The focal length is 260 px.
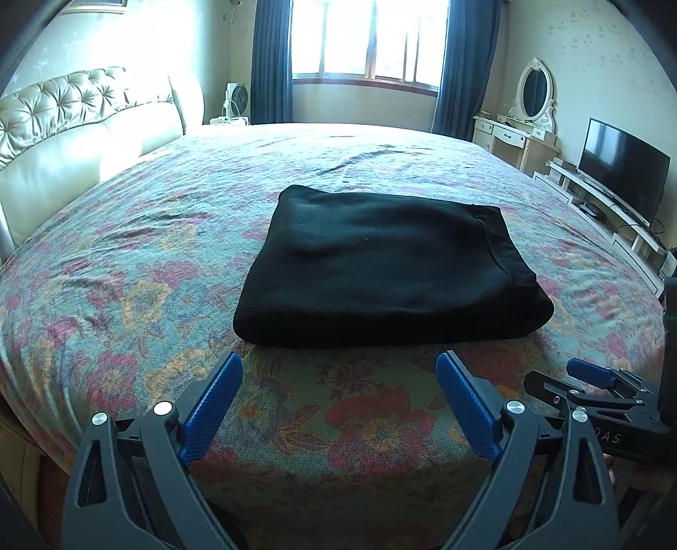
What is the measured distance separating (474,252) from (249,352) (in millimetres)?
249

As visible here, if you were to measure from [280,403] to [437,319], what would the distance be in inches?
5.39

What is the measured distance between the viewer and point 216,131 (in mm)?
1188

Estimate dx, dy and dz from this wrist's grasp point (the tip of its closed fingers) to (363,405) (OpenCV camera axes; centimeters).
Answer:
(1.8, 5.5, 4.7)

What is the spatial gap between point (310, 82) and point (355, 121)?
752 mm

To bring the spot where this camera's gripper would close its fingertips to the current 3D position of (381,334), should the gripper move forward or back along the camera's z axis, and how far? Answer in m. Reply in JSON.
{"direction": "forward", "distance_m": 0.069}

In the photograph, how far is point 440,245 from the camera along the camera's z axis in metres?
0.259

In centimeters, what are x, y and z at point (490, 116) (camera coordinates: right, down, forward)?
(177.4, -198.0, 222.9)

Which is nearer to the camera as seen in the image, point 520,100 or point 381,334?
point 381,334

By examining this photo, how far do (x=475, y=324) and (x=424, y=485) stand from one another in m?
0.134

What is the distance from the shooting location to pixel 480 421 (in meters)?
0.070

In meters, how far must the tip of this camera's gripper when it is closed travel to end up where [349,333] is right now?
0.067

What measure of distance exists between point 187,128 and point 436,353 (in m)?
1.772

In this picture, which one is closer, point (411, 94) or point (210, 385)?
point (210, 385)

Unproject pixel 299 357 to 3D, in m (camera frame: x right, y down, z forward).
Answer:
(-0.033, 0.061, 0.207)

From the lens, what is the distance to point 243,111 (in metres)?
2.294

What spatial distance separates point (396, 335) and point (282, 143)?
2.971ft

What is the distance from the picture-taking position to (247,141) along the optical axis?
0.908 meters

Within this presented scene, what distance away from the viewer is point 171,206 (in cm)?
44.3

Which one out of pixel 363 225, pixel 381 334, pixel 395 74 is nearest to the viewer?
pixel 381 334

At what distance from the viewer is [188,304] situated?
244mm

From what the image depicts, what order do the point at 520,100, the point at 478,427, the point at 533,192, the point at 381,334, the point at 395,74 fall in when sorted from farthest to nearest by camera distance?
the point at 395,74, the point at 520,100, the point at 533,192, the point at 381,334, the point at 478,427

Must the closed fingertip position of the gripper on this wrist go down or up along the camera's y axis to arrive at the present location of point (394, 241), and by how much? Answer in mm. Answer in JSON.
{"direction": "up", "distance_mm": 77}

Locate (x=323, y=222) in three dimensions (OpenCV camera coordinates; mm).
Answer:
(-18, -66, 277)

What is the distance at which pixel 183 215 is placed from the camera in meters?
0.408

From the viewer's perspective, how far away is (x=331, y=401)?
179 millimetres
